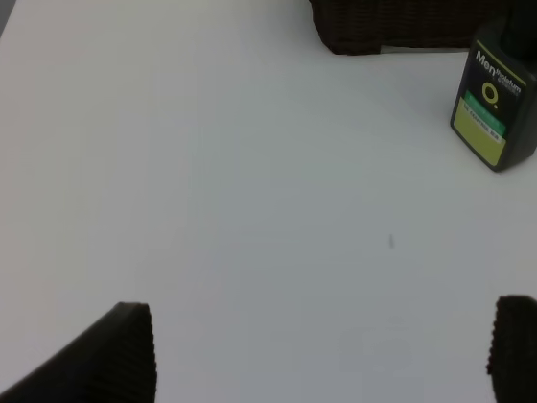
How far are the tips of the gripper jaws from the dark green bottle @ (517,72)? No need to be exact. -> Measured from the fingertips, the dark green bottle @ (517,72) is 29 cm away.
